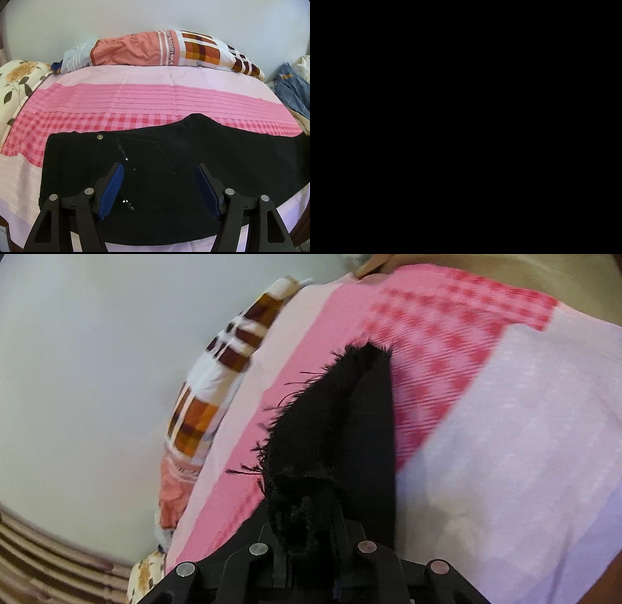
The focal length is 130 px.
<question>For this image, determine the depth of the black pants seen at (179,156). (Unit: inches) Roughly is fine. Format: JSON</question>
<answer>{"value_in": 8}</answer>
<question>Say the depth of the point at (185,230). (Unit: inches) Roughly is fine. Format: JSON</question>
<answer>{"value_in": 5}</answer>
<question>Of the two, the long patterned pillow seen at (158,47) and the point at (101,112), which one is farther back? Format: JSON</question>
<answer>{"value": "long patterned pillow seen at (158,47)"}</answer>
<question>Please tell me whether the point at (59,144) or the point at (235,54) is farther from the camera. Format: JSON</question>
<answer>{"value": "point at (235,54)"}</answer>
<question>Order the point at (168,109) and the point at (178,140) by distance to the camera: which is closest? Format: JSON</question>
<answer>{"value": "point at (178,140)"}</answer>
